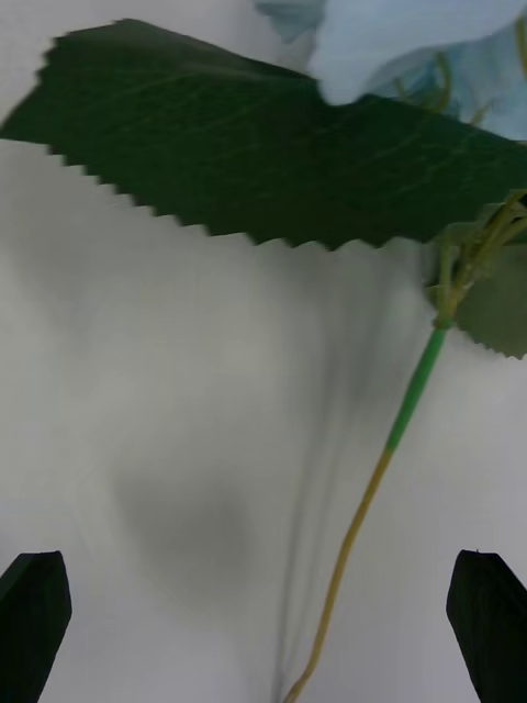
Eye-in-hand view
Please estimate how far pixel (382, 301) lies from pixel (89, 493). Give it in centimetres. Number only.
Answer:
12.1
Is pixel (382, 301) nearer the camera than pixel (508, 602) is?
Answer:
no
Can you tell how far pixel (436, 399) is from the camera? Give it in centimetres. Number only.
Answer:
17.6
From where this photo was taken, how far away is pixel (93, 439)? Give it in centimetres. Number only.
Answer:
13.8
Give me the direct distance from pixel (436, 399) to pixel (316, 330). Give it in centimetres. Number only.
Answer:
6.4
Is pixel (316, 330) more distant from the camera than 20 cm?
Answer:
no
